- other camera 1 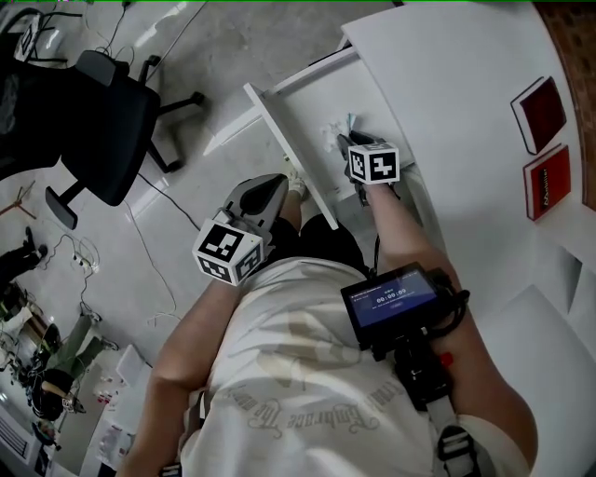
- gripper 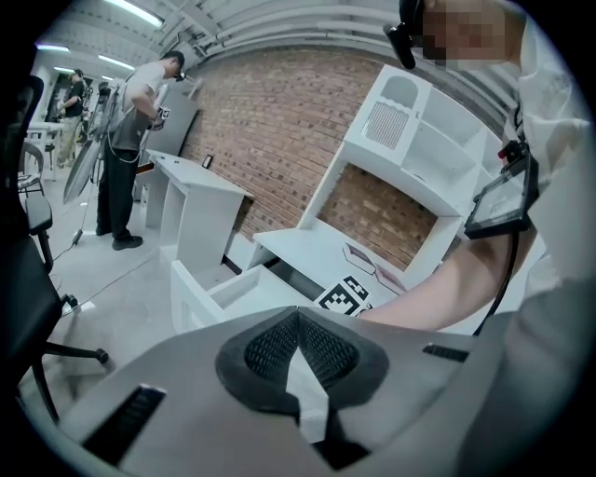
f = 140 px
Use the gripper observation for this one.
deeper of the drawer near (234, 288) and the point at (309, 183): The point at (309, 183).
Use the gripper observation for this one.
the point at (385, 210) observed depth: 85.3 cm.
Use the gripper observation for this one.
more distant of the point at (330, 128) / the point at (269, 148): The point at (269, 148).
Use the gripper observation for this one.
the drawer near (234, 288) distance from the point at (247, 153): 124.8 cm.
